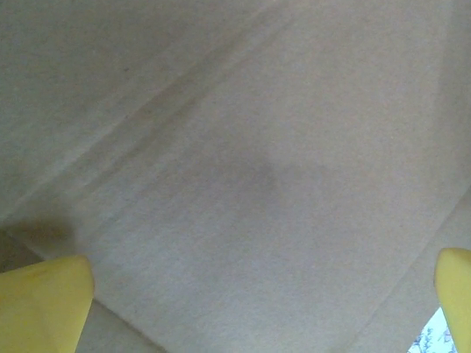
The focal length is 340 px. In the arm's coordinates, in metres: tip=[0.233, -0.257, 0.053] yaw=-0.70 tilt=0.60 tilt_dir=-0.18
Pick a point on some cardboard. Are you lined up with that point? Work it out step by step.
Cardboard: pixel (254, 121)
Spot straight below the gripper: (206, 220)
Offset right in the picture ≈ 0.022 m
Offset up in the picture ≈ 0.036 m
Picture right, in the arm's axes = (cos(yaw), sin(yaw)) = (cos(-0.70), sin(-0.70)) = (0.765, -0.644)
Picture up, in the arm's axes = (-sin(yaw), cos(yaw)) = (0.644, 0.765)
Move = offset right × picture right + offset up × picture up = 0.022 × (0.765, -0.644) + 0.036 × (0.644, 0.765) = (0.040, 0.013) m
Goal = tip + move = (0.233, -0.257) + (0.040, 0.013) = (0.273, -0.244) m
Distance to move = √(0.040² + 0.013²) = 0.042 m
Lined up (within 0.02 m)? 0.042 ≥ 0.02, so no
